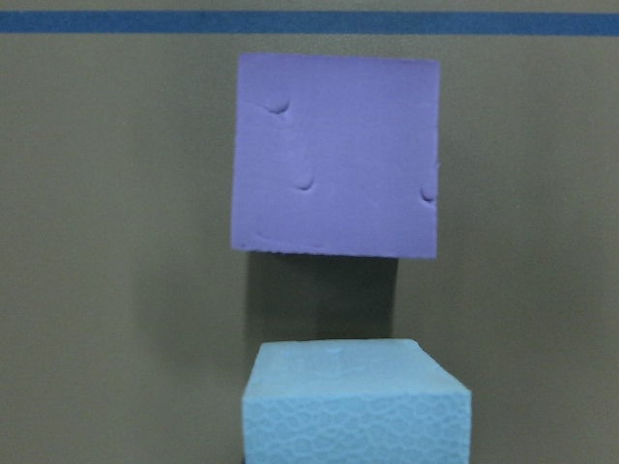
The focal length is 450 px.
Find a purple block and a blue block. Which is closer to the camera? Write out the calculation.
Purple block: at (336, 163), depth: about 13.1 cm
Blue block: at (338, 401), depth: about 11.0 cm
Depths: 11.0 < 13.1
Closer: blue block
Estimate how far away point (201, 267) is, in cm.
19.2
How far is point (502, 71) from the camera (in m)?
0.193
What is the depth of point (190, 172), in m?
0.193
